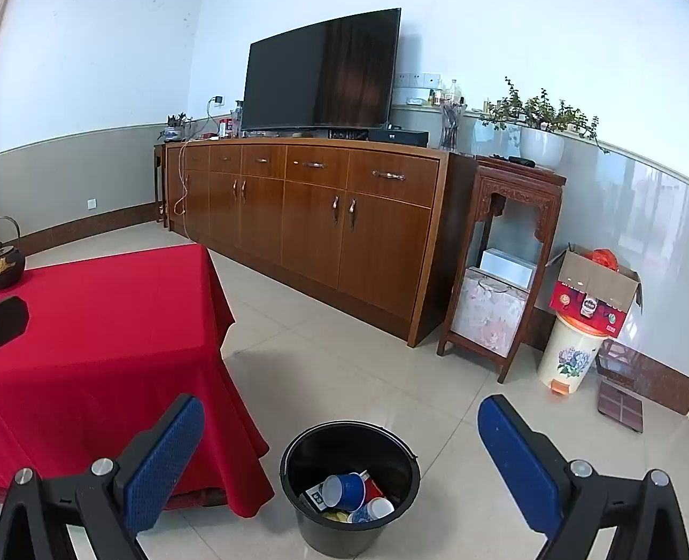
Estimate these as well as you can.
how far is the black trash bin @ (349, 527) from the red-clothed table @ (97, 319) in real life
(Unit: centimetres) about 55.6 centimetres
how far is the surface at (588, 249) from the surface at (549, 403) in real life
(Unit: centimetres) about 65.9 centimetres
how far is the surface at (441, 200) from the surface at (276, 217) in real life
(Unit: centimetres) about 87.7 centimetres
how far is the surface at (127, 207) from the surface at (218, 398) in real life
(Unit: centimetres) about 299.1 centimetres
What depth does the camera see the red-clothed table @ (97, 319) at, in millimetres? about 468 millimetres
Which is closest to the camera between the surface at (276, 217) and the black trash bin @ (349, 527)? the black trash bin @ (349, 527)
